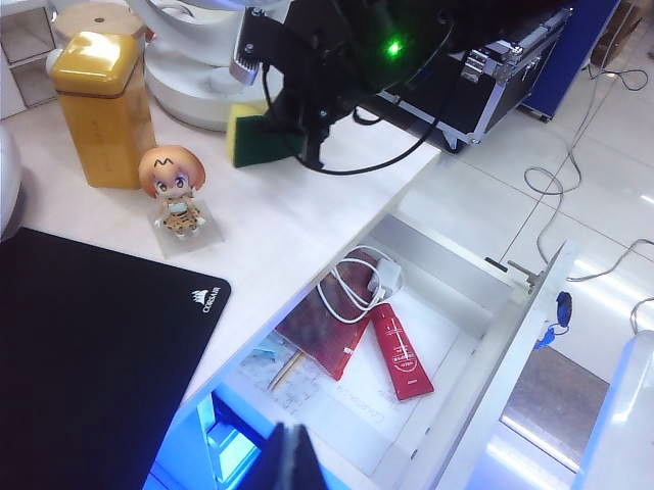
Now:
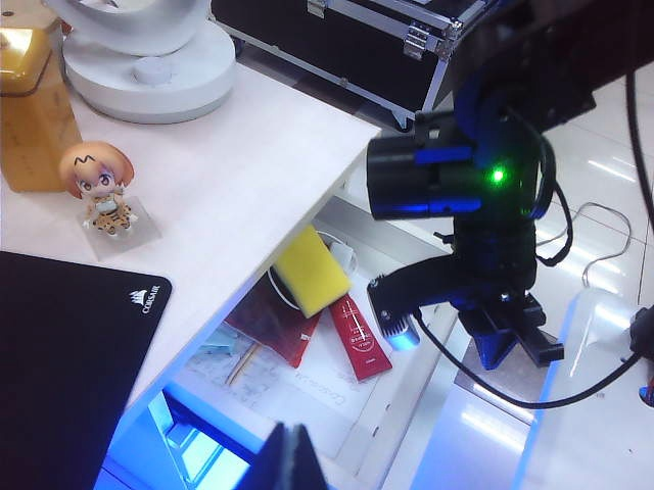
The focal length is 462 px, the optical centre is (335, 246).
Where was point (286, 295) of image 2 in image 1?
[333, 308]
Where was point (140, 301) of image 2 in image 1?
[201, 301]
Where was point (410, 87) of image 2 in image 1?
[464, 108]
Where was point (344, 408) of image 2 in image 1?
[383, 427]
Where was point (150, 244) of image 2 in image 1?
[213, 246]
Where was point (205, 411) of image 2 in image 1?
[247, 413]
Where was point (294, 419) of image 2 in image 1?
[333, 431]
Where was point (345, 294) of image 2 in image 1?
[391, 312]
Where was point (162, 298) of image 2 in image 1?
[222, 300]
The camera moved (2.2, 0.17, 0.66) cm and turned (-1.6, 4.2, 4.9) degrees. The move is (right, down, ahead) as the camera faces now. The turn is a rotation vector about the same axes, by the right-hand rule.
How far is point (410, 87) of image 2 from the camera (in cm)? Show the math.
Match in image 1: (464, 108)
Lens distortion: small
Corrected for the turn = (464, 108) rotated by (1.6, -4.2, -4.9) degrees = (417, 87)
Parallax in x = 417 − 410 = 7 px, too small to triangulate
Estimated depth ≈ 168.0 cm
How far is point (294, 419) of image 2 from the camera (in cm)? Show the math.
Match in image 1: (333, 431)
Lens distortion: small
Corrected for the turn = (333, 431) rotated by (1.6, -4.2, -4.9) degrees = (314, 417)
Parallax in x = 314 − 294 = 20 px
Pixels from centre = 314 − 335 = -21 px
Depth = (focal length × move right − pixels from centre × move ahead) ÷ parallax = (462 × 2.2 − (-21) × 0.66) ÷ 20 = (1016.4 − (-13.86)) ÷ 20 = 1030.26 ÷ 20 = 51.5 cm
